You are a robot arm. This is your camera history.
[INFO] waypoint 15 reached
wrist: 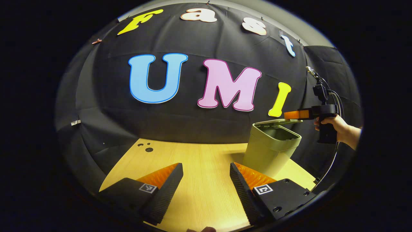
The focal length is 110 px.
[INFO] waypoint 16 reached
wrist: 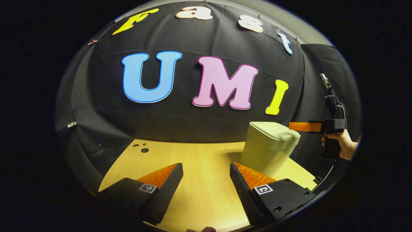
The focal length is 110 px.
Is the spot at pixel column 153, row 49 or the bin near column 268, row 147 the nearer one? the bin near column 268, row 147
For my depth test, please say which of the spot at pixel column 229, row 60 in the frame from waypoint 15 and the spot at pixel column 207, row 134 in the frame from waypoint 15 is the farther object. The spot at pixel column 207, row 134 in the frame from waypoint 15, by depth.
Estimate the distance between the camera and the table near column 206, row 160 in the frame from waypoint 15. Roughly 551 millimeters.
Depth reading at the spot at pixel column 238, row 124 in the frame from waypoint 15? I'd estimate 646 millimeters.
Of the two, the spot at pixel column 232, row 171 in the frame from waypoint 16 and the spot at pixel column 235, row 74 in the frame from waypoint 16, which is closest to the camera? That's the spot at pixel column 232, row 171 in the frame from waypoint 16.
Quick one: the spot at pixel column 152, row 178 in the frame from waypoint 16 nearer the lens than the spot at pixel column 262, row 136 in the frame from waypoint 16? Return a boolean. True
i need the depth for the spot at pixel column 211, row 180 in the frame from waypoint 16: Roughly 395 millimeters.
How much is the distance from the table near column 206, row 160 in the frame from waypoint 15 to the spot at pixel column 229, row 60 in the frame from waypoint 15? It's about 660 millimeters.
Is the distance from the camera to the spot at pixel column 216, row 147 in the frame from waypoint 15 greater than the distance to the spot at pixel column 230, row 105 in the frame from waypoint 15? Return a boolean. True
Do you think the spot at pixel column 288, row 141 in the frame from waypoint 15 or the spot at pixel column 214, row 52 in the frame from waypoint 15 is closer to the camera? The closer one is the spot at pixel column 288, row 141 in the frame from waypoint 15.
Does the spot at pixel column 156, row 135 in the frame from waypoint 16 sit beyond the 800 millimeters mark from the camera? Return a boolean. False
